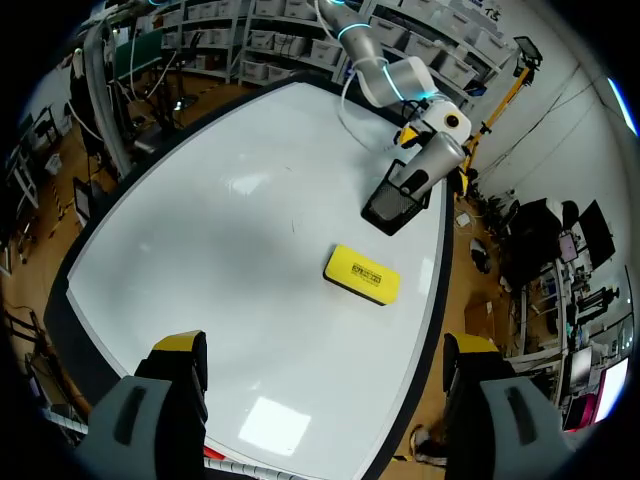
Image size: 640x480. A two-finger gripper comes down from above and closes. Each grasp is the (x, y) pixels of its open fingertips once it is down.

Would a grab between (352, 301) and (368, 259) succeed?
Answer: Yes

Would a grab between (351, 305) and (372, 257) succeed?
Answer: Yes

